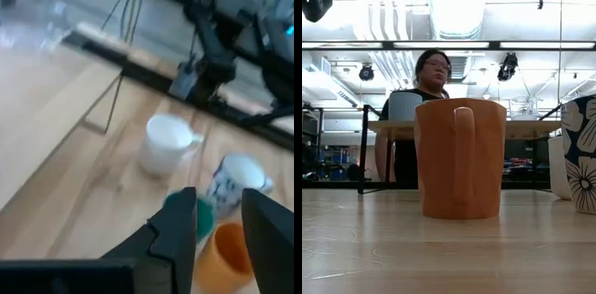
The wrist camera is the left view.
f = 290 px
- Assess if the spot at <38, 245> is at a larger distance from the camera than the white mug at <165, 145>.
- Nope
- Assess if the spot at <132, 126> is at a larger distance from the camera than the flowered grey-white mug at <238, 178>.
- Yep
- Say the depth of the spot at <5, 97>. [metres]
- 0.433 metres
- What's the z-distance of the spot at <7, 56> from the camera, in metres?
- 0.499 metres
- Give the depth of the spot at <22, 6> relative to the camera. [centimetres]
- 48.8 centimetres
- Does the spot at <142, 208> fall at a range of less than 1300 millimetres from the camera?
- Yep
